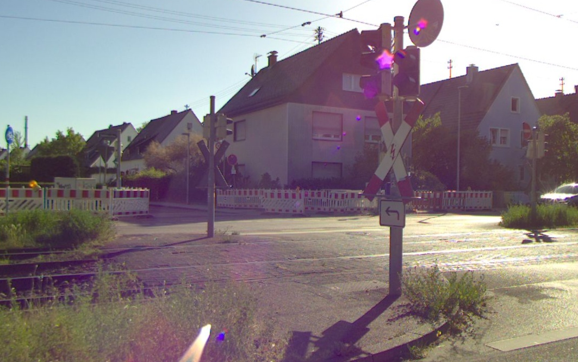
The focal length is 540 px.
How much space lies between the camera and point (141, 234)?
1232cm

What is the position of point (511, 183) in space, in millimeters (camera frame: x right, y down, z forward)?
(17336, 177, 40755)

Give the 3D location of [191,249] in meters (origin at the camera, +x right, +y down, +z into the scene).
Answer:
(-1.81, 1.22, 10.12)

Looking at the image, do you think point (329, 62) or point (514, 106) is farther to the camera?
point (514, 106)

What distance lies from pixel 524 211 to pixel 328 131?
2418cm

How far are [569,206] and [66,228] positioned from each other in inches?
749

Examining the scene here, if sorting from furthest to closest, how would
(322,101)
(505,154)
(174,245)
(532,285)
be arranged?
(505,154), (322,101), (174,245), (532,285)

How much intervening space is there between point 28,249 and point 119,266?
332 cm

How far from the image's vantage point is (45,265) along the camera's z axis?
28.0 feet

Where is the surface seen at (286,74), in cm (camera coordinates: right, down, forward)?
(-17, -720, 3757)

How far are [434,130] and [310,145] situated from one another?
40.6 feet

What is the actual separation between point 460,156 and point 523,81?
869 cm

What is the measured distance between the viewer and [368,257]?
9.23 meters

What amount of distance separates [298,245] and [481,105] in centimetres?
3549

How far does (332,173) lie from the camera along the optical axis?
107 feet

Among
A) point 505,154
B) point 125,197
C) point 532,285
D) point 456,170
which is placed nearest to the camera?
point 532,285

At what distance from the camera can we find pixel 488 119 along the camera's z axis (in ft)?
138

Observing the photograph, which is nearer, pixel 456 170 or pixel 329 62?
pixel 329 62

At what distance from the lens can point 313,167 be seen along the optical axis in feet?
114

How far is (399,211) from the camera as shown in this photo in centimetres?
647

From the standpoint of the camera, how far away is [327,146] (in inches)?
1377

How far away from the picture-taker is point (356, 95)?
3611 cm
